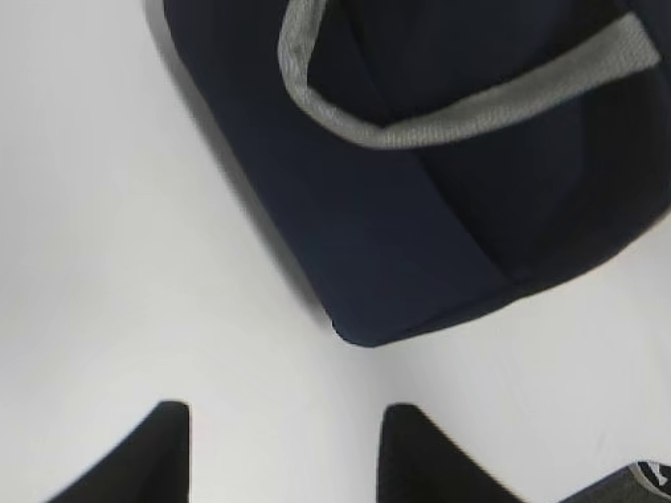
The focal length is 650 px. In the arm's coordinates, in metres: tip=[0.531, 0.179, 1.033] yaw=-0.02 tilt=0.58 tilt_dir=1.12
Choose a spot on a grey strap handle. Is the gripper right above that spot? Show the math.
Grey strap handle: pixel (560, 80)
Where the gripper would land: (163, 416)
Error right in the image ≈ 0.095 m
Error up in the image ≈ 0.109 m
Image right, in the arm's axes = (cos(yaw), sin(yaw)) = (cos(-0.02), sin(-0.02)) = (1.000, -0.020)
Image up, in the arm's axes = (-sin(yaw), cos(yaw)) = (0.020, 1.000)
Move = error right × image right + error up × image up = 0.095 × (1.000, -0.020) + 0.109 × (0.020, 1.000) = (0.097, 0.107) m
New position = tip + move = (0.531, 0.179) + (0.097, 0.107) = (0.628, 0.286) m
Distance to move = √(0.097² + 0.107²) = 0.144 m
Lined up (within 0.02 m)? 0.144 ≥ 0.02, so no
